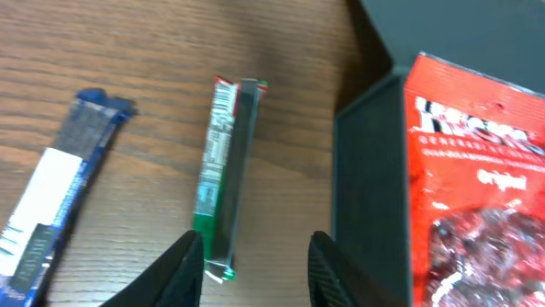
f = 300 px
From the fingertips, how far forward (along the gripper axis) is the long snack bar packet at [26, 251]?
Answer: 5.0 centimetres
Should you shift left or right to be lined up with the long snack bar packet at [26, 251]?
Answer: left
